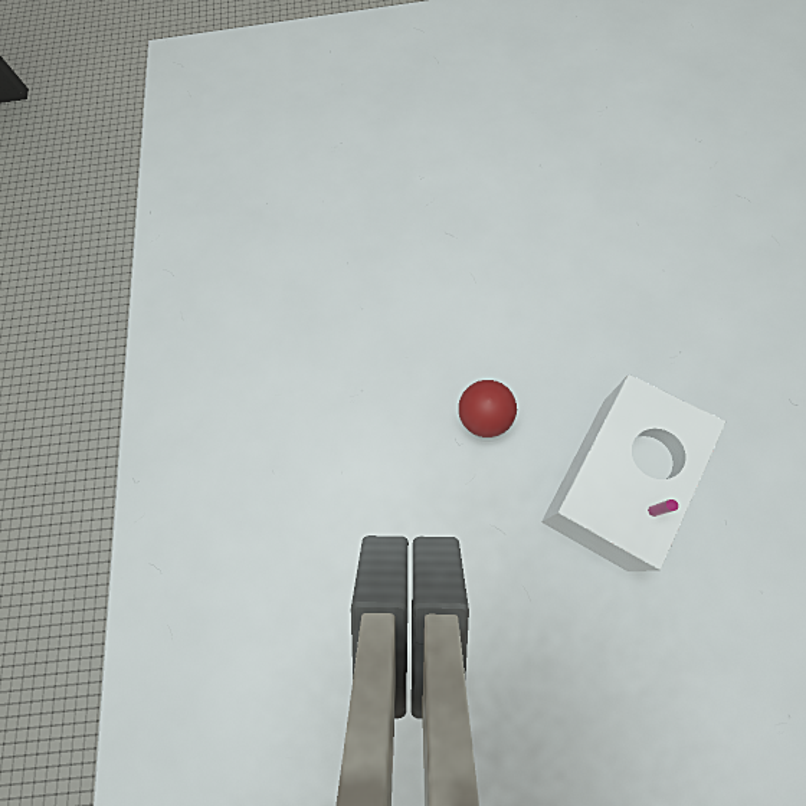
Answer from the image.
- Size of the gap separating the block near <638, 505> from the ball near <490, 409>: 2.0 inches
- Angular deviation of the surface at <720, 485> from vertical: 90°
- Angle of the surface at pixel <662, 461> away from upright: 89°
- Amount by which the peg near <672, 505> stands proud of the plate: 1.1 inches
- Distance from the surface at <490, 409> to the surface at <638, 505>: 4.4 inches
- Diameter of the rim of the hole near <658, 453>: 1.3 inches
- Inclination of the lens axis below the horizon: 71°
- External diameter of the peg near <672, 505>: 0.3 inches
